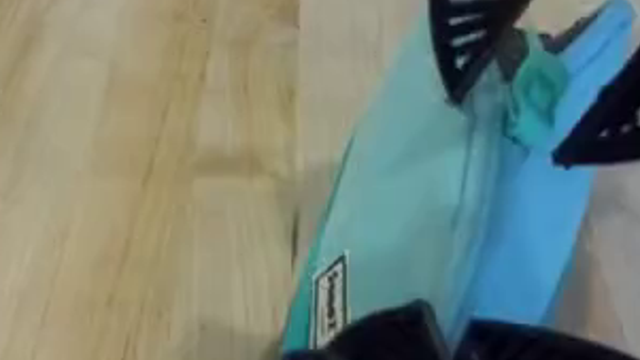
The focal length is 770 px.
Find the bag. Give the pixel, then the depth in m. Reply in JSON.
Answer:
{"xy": [413, 214], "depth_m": 0.239}

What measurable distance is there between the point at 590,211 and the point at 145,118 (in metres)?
0.211

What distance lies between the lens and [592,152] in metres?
0.241

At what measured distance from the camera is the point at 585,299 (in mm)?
330

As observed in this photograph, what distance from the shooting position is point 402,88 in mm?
289

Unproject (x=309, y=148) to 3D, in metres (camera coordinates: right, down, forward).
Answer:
(-0.005, -0.015, 0.366)

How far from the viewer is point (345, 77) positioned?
1.340ft

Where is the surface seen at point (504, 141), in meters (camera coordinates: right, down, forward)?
(0.055, -0.011, 0.239)

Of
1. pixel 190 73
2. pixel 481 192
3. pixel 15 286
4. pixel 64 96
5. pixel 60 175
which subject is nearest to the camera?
pixel 481 192

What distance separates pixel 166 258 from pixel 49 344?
2.28 inches

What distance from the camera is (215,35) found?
0.415m

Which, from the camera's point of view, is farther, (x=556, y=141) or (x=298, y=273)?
(x=298, y=273)

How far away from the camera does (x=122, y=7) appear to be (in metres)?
0.419

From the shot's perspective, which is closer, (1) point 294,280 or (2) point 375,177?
(2) point 375,177

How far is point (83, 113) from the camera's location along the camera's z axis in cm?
35.7

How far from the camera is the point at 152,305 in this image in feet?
0.952

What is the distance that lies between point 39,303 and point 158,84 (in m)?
0.137

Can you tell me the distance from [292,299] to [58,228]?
9.9cm
